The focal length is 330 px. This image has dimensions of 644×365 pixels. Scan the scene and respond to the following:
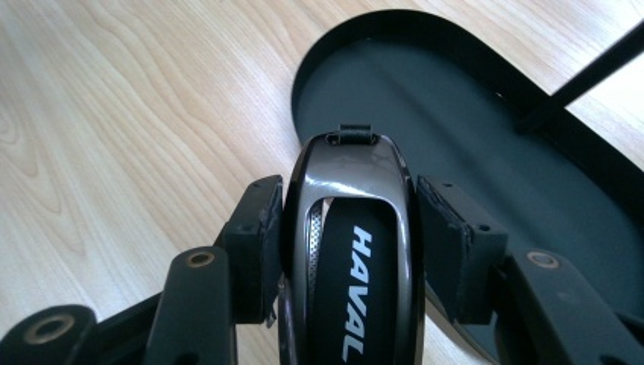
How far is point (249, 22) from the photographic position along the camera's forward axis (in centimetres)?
29.0

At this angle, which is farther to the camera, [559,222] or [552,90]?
[552,90]

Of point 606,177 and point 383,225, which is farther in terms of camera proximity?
point 606,177

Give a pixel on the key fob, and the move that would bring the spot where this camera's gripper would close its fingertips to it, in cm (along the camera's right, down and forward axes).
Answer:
(351, 251), offset (-0.1, 1.1, -3.0)

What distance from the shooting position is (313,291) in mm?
81

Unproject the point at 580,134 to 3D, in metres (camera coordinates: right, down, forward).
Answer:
(0.181, -0.033, 0.229)

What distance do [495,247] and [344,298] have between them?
0.04 meters

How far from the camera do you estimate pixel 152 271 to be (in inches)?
9.23

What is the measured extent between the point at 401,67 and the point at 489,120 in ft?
0.27

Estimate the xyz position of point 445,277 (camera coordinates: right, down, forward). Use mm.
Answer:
(29, 22, 76)

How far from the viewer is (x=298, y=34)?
0.28 meters

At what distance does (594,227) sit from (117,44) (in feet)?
1.33

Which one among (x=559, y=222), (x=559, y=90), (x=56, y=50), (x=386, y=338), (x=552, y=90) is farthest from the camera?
(x=56, y=50)

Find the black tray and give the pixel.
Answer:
[486, 143]

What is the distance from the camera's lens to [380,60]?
0.899 feet

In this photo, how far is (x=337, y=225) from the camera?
0.08m

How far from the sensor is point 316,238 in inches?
3.29

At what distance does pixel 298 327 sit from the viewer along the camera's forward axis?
0.08 m

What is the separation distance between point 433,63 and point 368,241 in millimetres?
234
